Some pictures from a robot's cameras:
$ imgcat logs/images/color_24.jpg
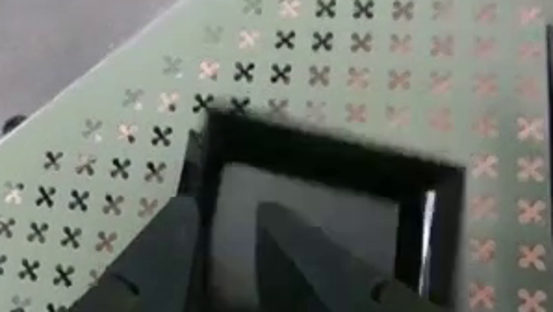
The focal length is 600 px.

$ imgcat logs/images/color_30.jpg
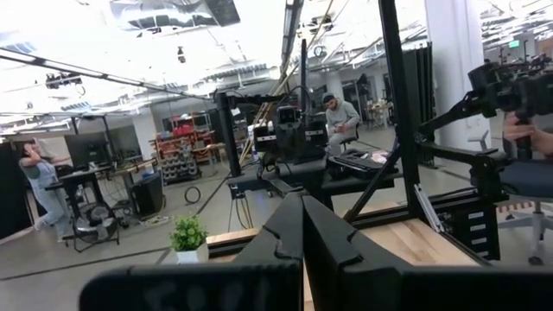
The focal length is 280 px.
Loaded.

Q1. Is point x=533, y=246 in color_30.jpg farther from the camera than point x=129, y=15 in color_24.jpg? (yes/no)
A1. yes

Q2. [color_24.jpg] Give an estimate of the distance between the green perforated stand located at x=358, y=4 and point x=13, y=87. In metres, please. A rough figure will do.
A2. about 1.32 m

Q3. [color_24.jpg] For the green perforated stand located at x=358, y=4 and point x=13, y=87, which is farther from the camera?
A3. point x=13, y=87

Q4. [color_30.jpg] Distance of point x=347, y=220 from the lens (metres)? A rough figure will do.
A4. about 0.87 m

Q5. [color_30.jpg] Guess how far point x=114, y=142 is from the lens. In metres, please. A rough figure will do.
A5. about 4.55 m

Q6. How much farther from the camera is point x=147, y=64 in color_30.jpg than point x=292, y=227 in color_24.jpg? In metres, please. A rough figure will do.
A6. 4.43 m

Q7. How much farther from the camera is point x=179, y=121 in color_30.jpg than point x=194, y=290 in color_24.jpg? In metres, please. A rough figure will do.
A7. 4.78 m

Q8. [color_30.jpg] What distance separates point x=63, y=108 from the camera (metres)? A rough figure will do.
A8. about 4.35 m

